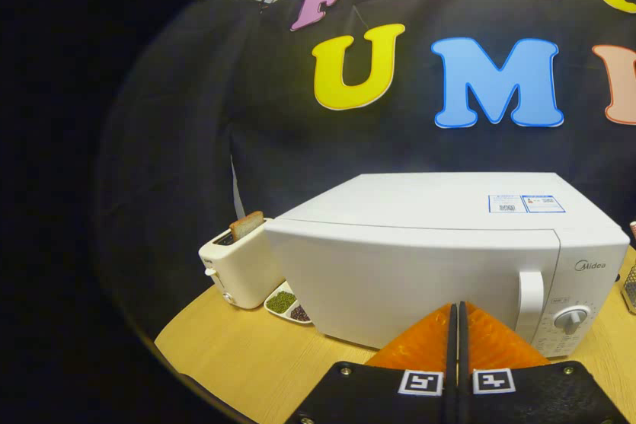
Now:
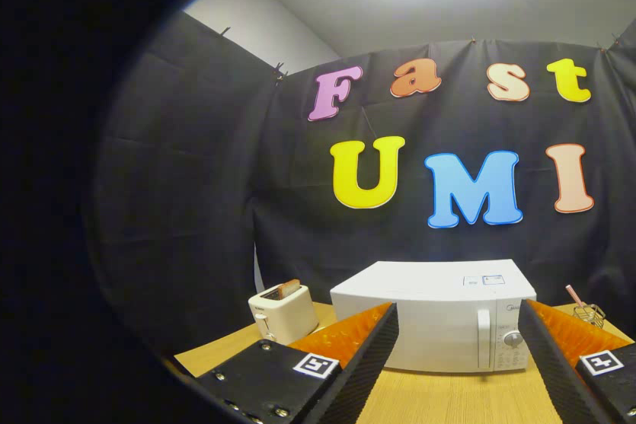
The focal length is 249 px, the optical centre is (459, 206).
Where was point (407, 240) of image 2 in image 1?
[406, 147]
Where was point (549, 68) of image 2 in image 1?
out of view
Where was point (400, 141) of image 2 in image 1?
[399, 28]
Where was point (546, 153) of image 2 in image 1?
[593, 51]
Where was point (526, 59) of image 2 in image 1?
out of view
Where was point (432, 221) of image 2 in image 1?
[440, 119]
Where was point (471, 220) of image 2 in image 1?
[495, 118]
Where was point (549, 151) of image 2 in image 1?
[596, 50]
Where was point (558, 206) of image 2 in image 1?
[610, 114]
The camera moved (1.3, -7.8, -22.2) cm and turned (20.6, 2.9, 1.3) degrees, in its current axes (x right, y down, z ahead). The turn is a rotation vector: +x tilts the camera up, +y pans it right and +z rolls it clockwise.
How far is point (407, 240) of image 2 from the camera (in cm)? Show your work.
Same point in image 1: (406, 147)
Lens distortion: too large to triangulate
Depth ≈ 87.4 cm
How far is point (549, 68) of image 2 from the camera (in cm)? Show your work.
Same point in image 1: out of view, so can't triangulate
Depth ≈ 91.8 cm
